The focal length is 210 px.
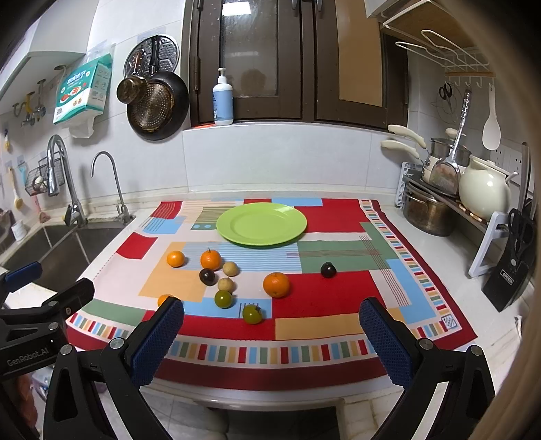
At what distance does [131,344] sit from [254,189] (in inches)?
24.07

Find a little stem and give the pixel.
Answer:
(209, 250)

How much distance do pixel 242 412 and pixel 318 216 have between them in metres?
0.500

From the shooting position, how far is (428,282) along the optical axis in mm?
322

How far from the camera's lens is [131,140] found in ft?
1.872

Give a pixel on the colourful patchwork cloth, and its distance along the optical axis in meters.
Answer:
(337, 291), 0.328 meters

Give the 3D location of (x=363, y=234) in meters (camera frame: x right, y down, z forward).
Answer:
(0.231, 0.033, 0.494)

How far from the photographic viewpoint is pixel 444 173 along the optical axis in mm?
415

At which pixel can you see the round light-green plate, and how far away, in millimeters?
(234,235), 465 millimeters

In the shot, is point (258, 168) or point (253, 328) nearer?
point (253, 328)

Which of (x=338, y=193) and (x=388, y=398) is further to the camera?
(x=338, y=193)

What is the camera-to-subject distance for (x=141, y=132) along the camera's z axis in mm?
535

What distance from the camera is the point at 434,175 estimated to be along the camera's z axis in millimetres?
447

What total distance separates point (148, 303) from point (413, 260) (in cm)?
53.5

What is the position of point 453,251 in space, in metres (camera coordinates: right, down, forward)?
(0.496, 0.074, 0.412)

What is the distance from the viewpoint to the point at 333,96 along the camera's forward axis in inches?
22.92

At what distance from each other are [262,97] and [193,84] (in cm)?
23.3

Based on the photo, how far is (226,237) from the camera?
0.448 meters

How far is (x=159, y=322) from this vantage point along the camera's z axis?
7.7cm

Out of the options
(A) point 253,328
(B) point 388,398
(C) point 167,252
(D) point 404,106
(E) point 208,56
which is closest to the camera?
(B) point 388,398
